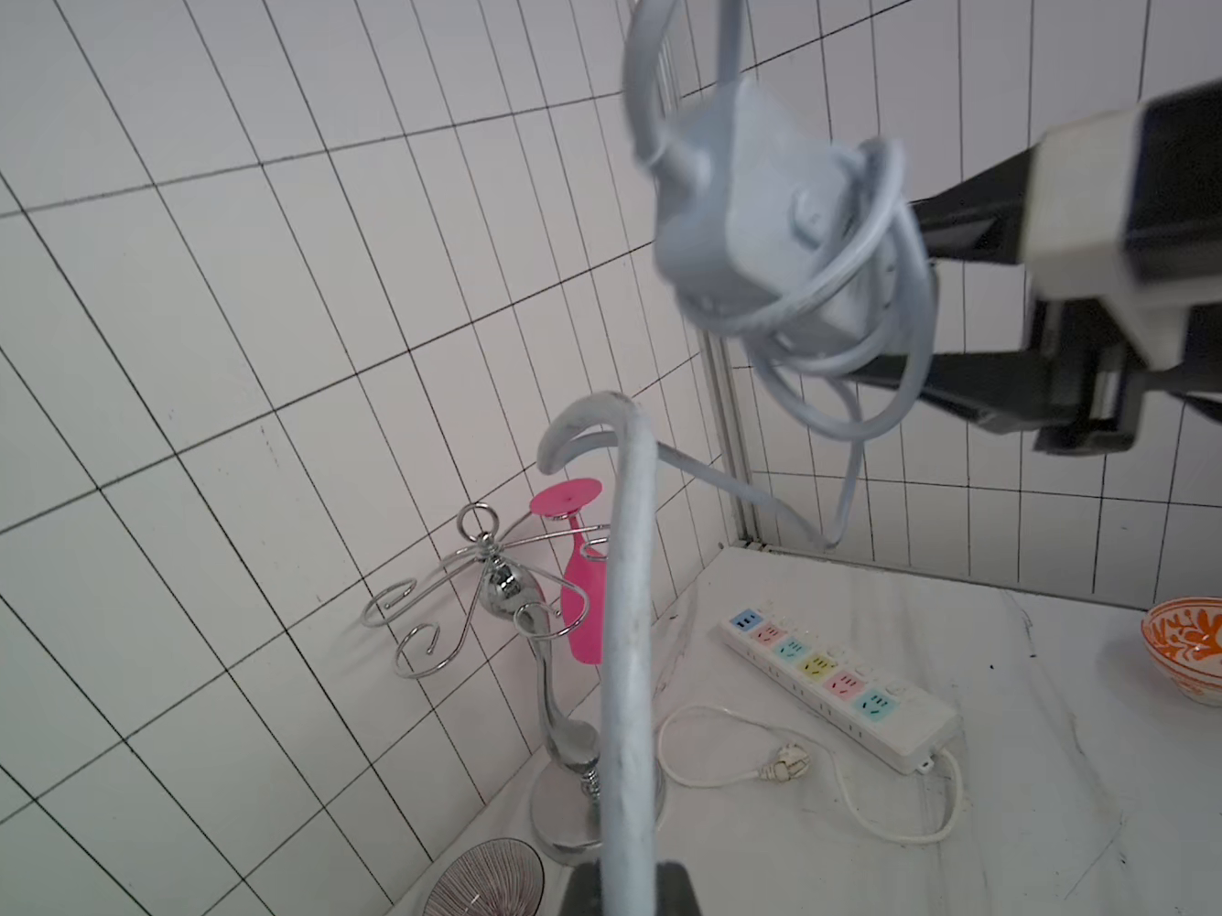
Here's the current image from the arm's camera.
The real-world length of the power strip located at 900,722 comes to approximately 27 cm.
